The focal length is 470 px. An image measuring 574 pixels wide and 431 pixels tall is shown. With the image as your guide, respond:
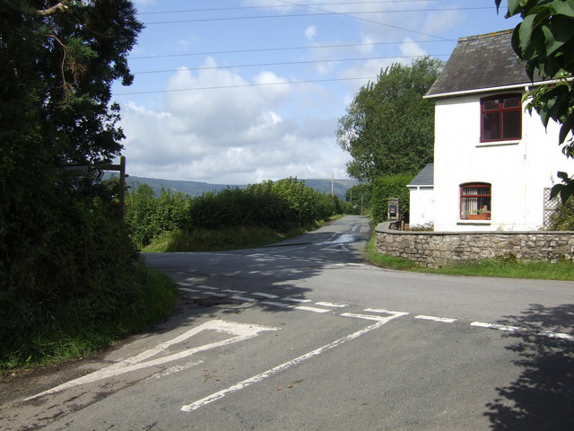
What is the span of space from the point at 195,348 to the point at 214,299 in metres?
3.77

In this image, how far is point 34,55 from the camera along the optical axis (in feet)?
29.2

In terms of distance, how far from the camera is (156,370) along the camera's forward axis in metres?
5.56

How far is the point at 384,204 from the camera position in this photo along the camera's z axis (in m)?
33.8

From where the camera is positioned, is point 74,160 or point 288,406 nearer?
point 288,406

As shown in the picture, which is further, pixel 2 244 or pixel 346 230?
pixel 346 230

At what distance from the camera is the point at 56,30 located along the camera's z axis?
10258 millimetres

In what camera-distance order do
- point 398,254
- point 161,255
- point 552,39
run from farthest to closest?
point 161,255 > point 398,254 > point 552,39

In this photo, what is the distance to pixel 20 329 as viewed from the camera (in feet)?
19.4

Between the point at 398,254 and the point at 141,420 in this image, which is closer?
the point at 141,420

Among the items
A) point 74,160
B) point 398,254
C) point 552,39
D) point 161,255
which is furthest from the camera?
point 161,255

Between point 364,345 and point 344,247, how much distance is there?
2059cm

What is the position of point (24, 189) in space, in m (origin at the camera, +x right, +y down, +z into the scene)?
(-3.42, -0.35, 6.20)

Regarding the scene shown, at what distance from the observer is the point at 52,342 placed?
6.06 meters

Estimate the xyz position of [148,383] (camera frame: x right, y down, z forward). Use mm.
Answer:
(-1489, 1807, 5102)

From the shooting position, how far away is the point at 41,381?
17.3ft

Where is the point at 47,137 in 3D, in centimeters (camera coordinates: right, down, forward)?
(-340, -110, 675)

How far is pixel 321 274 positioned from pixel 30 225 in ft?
29.3

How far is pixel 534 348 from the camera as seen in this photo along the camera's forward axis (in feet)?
19.4

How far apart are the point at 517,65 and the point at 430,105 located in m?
43.8

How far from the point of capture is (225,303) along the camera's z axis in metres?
9.64

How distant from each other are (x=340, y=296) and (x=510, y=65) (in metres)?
13.8

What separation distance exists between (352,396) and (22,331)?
4201 millimetres
